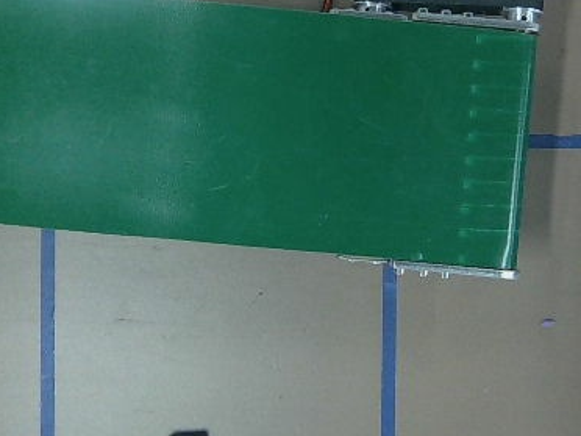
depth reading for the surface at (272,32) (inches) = 17.6
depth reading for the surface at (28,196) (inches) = 18.4
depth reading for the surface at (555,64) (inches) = 19.5
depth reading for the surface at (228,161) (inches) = 17.9
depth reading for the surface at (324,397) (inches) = 20.9
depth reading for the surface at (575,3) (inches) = 19.3
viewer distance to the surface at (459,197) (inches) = 17.4
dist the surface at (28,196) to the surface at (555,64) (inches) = 14.3
